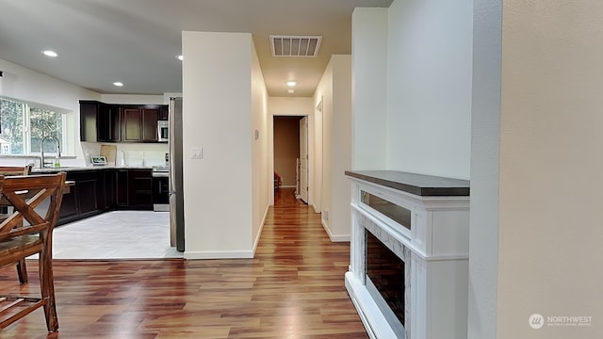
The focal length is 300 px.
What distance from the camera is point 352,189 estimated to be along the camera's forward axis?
2.42 metres

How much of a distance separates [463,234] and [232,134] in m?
2.47

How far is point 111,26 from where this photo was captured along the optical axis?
2.94 metres

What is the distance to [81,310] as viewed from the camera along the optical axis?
2129mm

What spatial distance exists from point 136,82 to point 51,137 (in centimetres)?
168

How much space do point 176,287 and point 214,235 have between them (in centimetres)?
75

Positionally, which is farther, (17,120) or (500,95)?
(17,120)

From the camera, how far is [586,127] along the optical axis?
0.77m

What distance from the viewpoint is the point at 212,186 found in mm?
3170

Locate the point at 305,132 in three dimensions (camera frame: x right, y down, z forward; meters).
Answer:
(0.09, -0.82, 6.68)

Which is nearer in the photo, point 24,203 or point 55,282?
point 24,203

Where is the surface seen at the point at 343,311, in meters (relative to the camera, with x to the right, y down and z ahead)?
(0.29, 0.99, 2.10)

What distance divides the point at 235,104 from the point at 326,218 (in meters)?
2.18

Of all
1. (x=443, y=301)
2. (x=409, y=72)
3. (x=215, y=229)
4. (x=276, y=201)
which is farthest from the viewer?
(x=276, y=201)

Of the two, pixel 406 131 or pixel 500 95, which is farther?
pixel 406 131

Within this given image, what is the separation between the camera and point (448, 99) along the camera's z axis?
1.59m

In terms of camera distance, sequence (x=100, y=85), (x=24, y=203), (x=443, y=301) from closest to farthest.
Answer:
1. (x=443, y=301)
2. (x=24, y=203)
3. (x=100, y=85)

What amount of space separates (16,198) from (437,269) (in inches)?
84.1

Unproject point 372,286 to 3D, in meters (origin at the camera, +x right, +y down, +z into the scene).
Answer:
(0.48, 0.79, 2.03)

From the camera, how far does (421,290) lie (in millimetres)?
1206

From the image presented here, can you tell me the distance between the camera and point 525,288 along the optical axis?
0.77m

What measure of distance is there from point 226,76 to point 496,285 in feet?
9.63

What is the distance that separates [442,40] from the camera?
167 centimetres
